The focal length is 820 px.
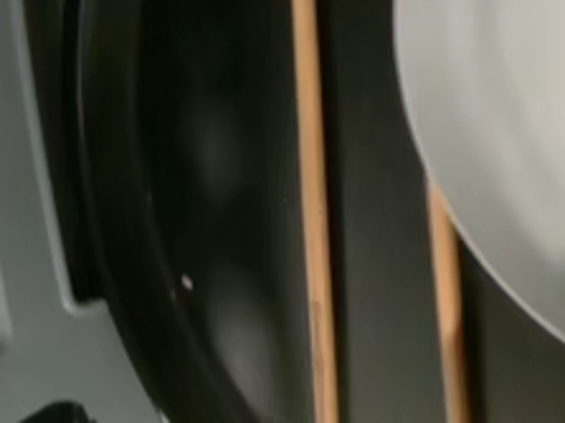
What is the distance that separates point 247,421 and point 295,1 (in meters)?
0.17

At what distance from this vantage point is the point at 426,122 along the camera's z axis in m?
0.23

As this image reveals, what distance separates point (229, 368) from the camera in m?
0.34

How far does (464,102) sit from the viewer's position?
0.742ft

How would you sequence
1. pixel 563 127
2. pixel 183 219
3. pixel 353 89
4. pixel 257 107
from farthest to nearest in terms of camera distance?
pixel 183 219 > pixel 257 107 > pixel 353 89 > pixel 563 127

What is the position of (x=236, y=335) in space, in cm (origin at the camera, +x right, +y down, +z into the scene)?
(-1.6, 4.7, 32.9)

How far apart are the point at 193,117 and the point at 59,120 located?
0.05 meters

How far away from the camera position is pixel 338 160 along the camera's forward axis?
0.893 feet

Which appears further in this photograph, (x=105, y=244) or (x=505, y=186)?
(x=105, y=244)

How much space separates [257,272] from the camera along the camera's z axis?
1.022ft

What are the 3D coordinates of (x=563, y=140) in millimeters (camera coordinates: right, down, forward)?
(78, -19, 218)

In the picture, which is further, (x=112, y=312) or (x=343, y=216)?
(x=112, y=312)

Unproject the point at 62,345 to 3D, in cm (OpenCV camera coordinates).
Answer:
(-8.3, 5.1, 34.0)

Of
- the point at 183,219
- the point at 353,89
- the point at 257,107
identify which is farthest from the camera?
the point at 183,219

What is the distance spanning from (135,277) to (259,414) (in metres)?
0.07

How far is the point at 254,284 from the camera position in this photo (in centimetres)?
31.4

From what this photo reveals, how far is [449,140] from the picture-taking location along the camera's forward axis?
22.8 centimetres

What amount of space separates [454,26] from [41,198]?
0.18 metres

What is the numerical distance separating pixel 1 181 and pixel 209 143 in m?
0.07

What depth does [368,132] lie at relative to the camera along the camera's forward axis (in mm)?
261

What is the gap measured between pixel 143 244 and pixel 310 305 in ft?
0.27

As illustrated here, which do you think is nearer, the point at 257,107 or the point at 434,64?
the point at 434,64

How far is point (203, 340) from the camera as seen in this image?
34.3 cm
